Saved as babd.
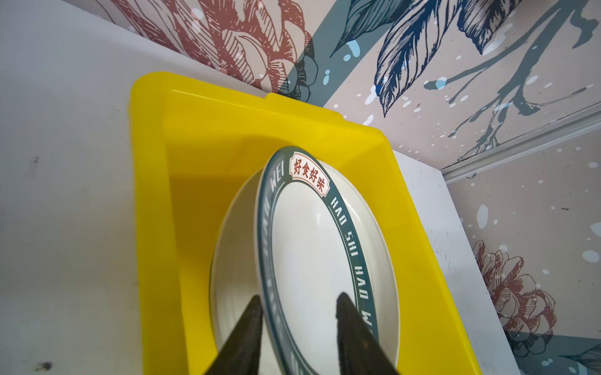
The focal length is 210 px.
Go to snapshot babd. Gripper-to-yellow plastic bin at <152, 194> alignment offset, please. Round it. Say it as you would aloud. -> six centimetres to the left and four centimetres up
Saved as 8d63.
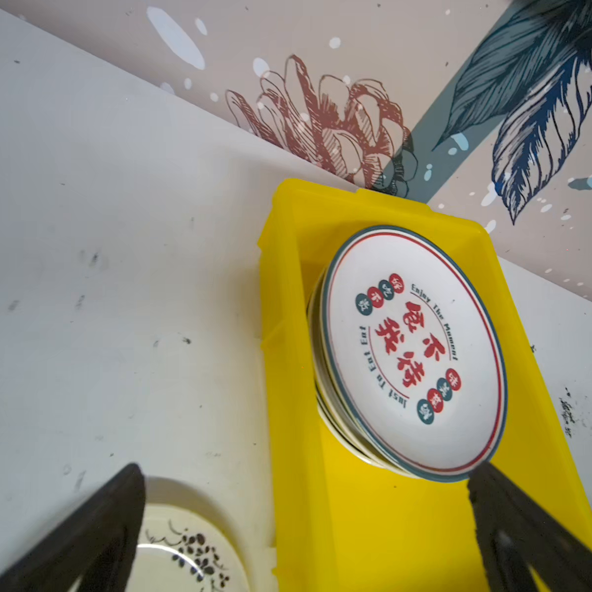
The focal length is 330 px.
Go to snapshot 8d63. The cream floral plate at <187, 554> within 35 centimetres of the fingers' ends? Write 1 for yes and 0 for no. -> 1
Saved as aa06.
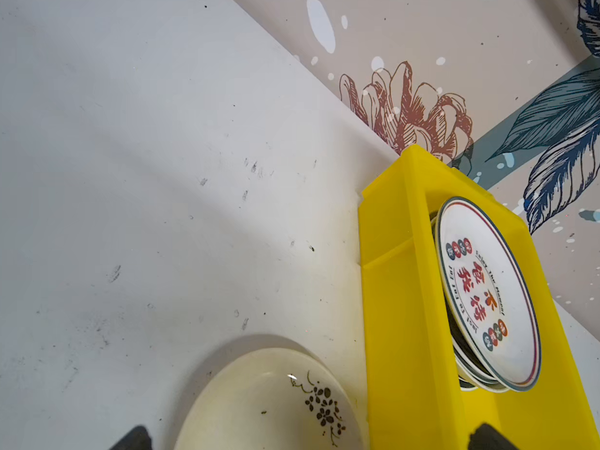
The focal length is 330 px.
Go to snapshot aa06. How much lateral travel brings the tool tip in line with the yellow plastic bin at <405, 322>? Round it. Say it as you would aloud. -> nine centimetres to the right
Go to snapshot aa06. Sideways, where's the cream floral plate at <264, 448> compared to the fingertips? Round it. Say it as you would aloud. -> three centimetres to the left
